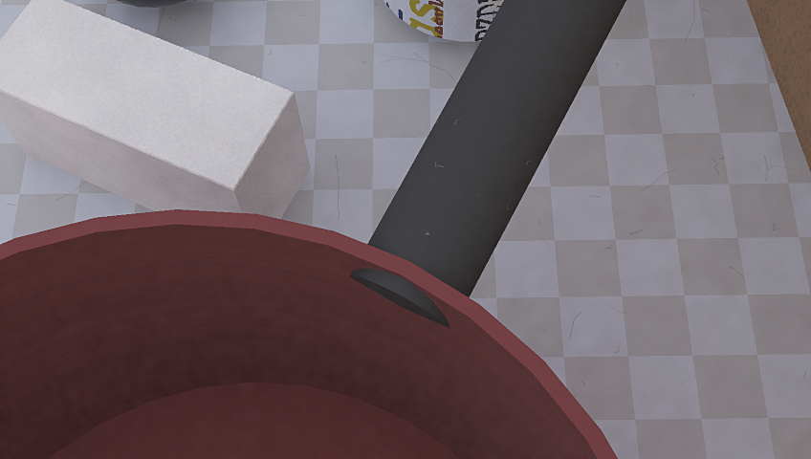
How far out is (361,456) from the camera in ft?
0.829

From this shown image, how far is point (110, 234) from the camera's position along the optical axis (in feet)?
0.596

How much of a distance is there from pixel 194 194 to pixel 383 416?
76 millimetres

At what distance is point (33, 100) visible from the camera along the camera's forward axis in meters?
0.257

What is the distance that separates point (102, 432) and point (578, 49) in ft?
0.514

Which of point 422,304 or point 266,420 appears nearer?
point 422,304

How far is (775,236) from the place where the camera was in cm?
28.2

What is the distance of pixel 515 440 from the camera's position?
0.660 feet

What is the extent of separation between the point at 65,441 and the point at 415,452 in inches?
3.52

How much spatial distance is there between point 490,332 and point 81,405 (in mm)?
122

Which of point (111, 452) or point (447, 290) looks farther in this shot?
point (111, 452)

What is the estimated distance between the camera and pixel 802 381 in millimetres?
263

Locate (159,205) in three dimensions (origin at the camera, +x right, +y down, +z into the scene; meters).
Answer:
(-0.070, -0.007, 0.281)

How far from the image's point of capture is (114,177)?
0.278 metres

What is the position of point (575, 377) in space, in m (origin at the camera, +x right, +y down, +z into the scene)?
(0.045, 0.040, 0.265)

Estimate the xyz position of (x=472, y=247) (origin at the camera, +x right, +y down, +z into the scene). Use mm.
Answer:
(12, 3, 180)

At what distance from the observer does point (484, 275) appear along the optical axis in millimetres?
278

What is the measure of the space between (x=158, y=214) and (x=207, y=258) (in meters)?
0.016

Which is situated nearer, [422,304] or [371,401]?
[422,304]

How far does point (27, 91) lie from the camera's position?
0.258 m

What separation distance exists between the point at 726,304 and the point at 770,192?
39 millimetres
